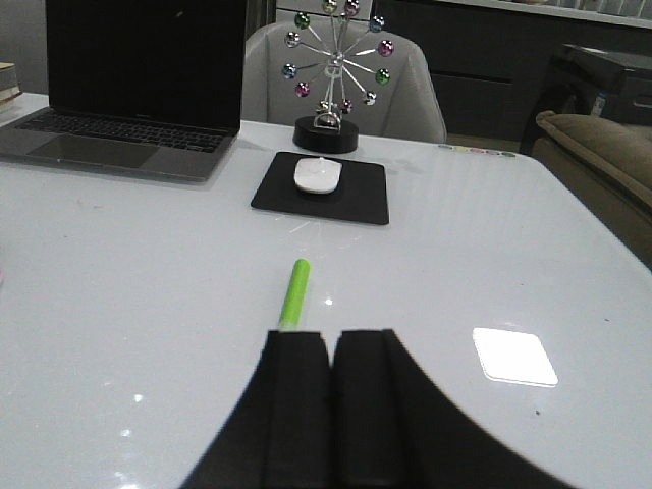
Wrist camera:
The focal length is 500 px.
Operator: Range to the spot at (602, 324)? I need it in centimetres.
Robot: I'd estimate 45.2 centimetres.
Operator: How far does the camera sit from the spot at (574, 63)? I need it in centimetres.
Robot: I'd estimate 194.4 centimetres.
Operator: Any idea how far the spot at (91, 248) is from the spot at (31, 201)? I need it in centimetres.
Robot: That's roughly 12.5 centimetres.
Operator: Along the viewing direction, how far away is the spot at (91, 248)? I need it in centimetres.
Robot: Looks like 46.8 centimetres.
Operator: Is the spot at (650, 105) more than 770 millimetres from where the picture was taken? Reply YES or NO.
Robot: YES.
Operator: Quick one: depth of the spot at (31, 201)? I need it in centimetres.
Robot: Looks like 53.5 centimetres.
